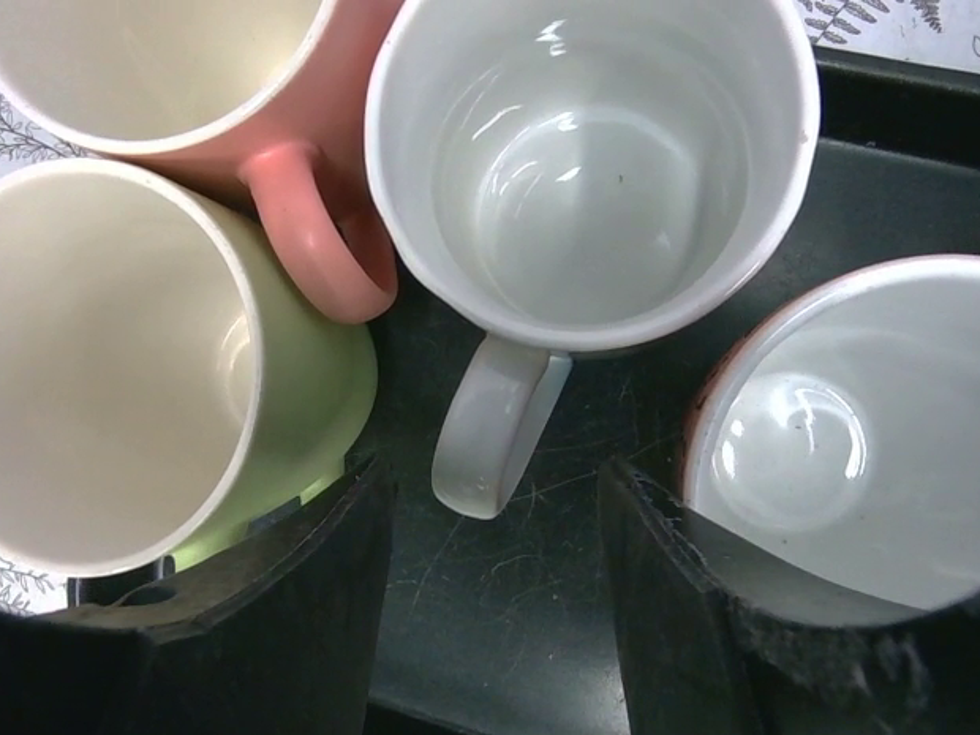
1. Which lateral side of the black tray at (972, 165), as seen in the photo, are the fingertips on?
Left.
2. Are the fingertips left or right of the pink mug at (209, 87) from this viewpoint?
Right.
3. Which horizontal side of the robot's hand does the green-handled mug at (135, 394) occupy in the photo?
Left.
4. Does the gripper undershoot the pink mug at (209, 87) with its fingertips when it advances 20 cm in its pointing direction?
No.
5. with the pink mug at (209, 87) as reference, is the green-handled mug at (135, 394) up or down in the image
Down.
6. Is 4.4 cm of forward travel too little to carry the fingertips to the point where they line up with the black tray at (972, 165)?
Yes.
